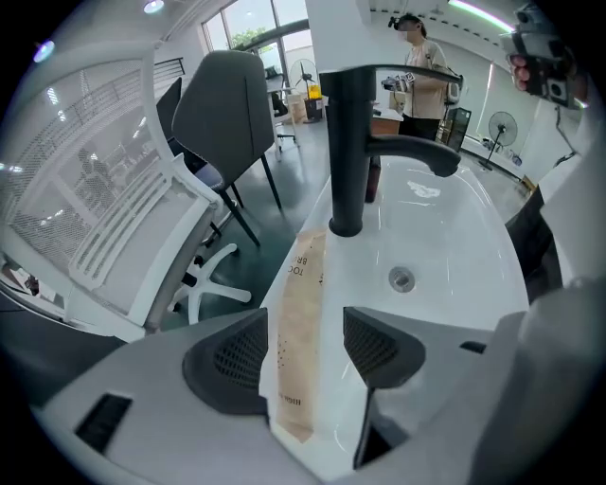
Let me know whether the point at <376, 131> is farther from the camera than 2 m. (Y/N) N
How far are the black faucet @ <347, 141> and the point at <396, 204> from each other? 0.262 m
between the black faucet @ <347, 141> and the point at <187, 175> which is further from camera The point at <187, 175>
